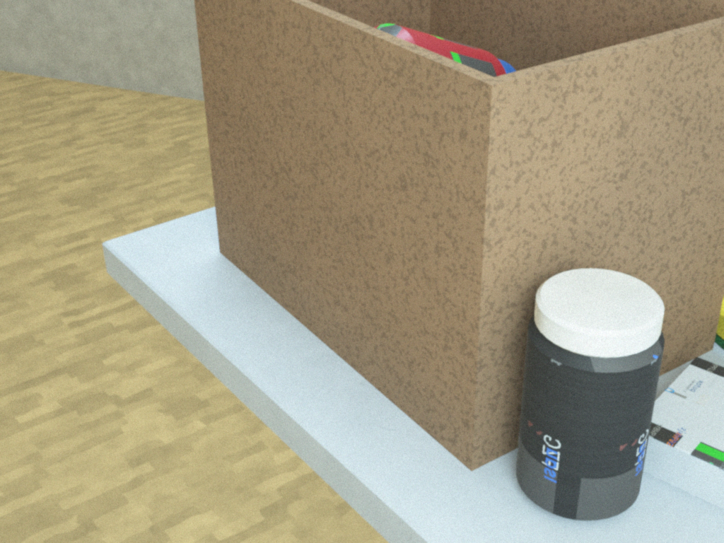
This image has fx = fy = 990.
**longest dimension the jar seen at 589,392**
0.127 m.

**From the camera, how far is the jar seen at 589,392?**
0.459 m.

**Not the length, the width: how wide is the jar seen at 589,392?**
0.062 m.

